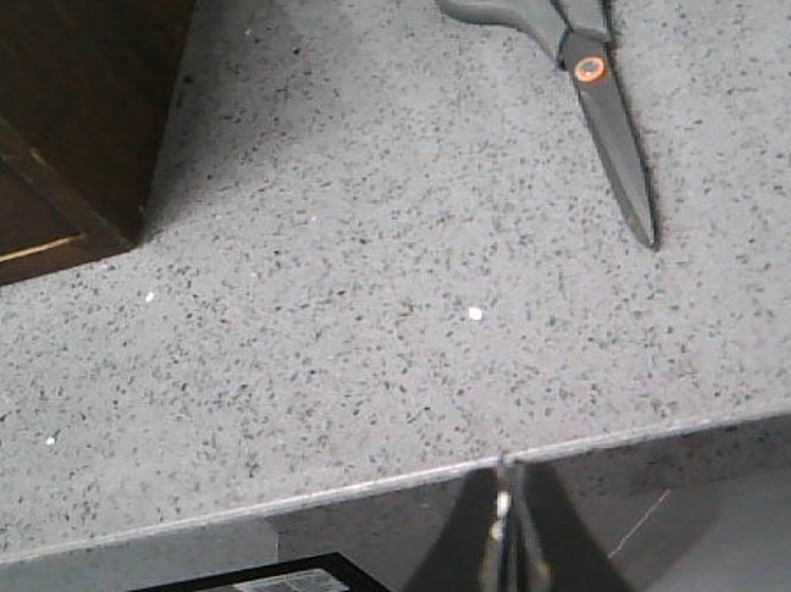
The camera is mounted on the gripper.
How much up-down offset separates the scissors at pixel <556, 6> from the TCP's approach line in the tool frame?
Up by 5.8 centimetres
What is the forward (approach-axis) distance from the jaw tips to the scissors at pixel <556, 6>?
Around 26.2 centimetres
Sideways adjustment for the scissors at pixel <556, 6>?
Right by 2.2 centimetres
